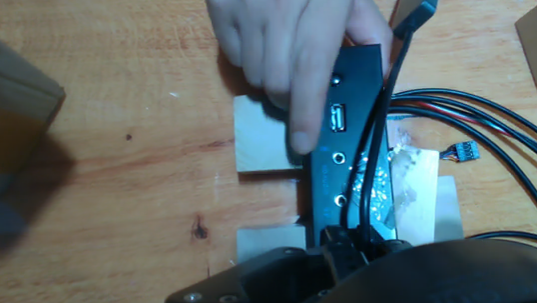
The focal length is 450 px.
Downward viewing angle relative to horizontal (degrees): 84
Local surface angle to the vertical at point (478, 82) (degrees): 90
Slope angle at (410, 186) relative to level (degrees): 8
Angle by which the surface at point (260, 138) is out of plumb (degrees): 83
